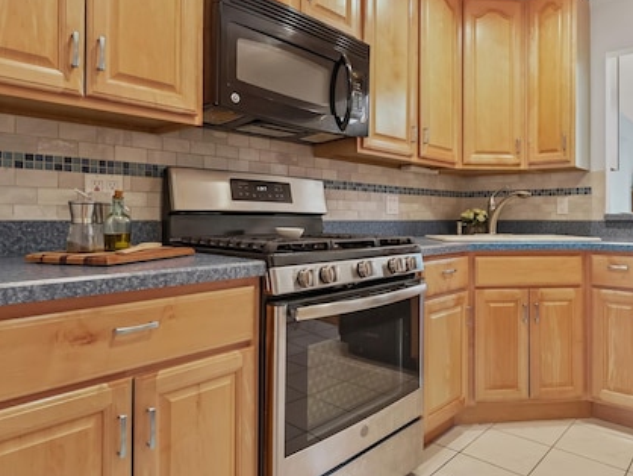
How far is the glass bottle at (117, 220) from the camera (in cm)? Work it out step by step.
Opposite edges: (117, 189), (117, 250)
True span ≈ 17.9 cm
Span in the image = 250 − 189 = 61 px
Focal length ≈ 470 px
Distance from the camera = focal length × true span / span in the image = 470 × 17.9 / 61 = 137.9 cm
